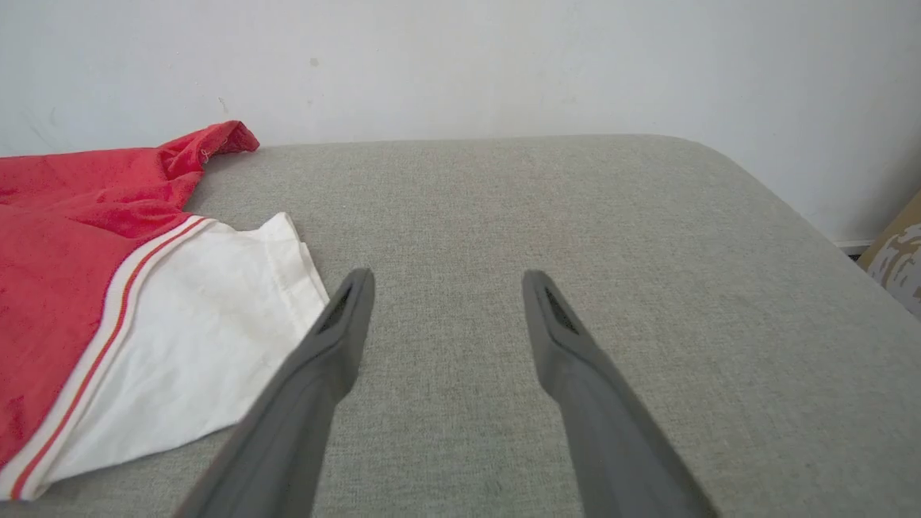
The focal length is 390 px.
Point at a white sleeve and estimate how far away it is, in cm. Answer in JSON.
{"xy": [207, 358], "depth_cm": 18.3}
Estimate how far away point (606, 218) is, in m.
0.294
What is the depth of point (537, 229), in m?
0.280
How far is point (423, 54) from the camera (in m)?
0.449
